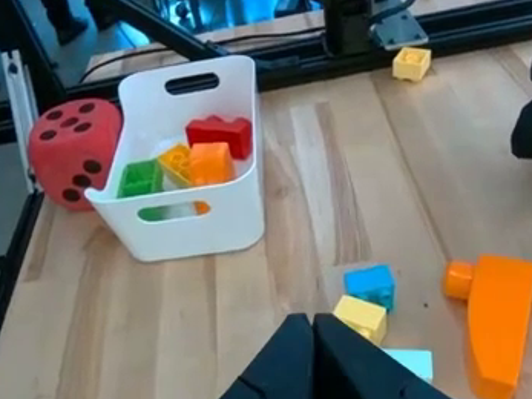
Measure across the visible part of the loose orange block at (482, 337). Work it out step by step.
Actual size ~ 9.5 cm
Edges: (476, 393), (493, 256)
Apparent size = sqrt((493 - 476)**2 + (393 - 256)**2) = 138 px
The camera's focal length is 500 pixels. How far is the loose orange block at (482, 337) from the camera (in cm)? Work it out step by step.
Distance from the camera = focal length * actual size / apparent size = 500 * 9.5 / 138 = 34.4 cm
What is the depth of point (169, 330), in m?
0.389
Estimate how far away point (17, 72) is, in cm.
53.3
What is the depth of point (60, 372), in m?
0.380
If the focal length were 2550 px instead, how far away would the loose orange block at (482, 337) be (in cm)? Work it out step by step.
Distance from the camera = focal length * actual size / apparent size = 2550 * 9.5 / 138 = 175.5 cm
